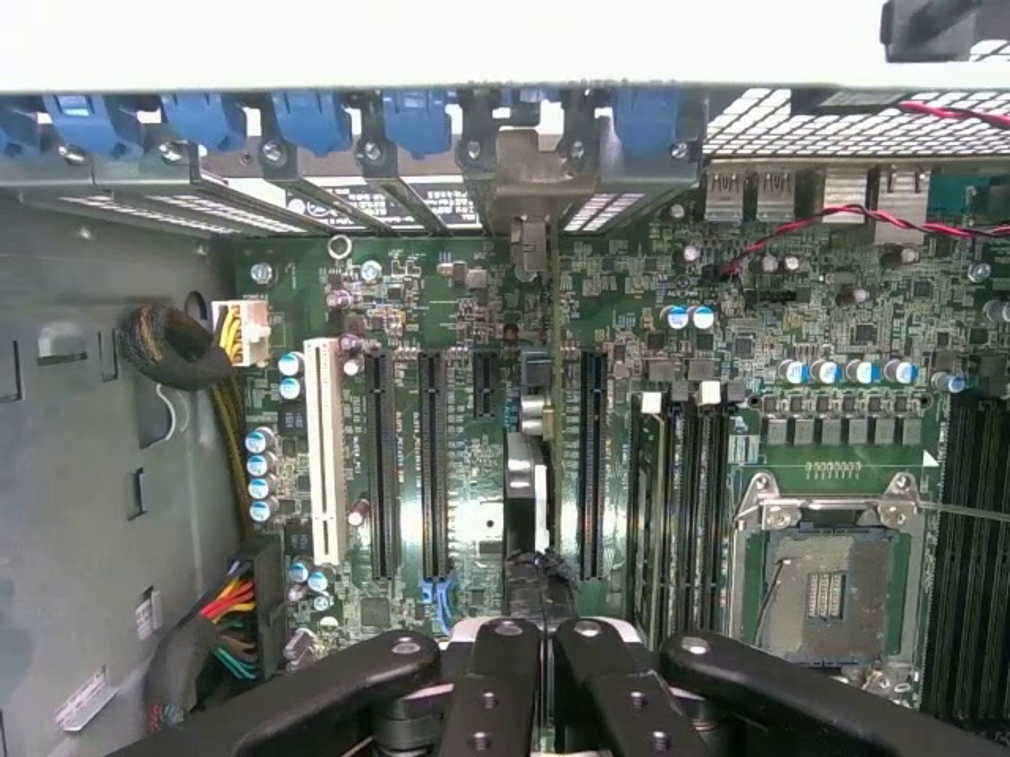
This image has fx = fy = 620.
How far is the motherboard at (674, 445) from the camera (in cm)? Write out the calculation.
Actual size ≈ 27.2 cm
Opposite edges: (247, 408), (943, 469)
Size in the image = √((943 − 247)² + (469 − 408)²) = 699 px
Distance from the camera = focal length × actual size / size in the image = 620 × 27.2 / 699 = 24.1 cm
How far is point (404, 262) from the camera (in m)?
0.23
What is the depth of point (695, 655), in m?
0.10
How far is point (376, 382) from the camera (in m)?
0.23
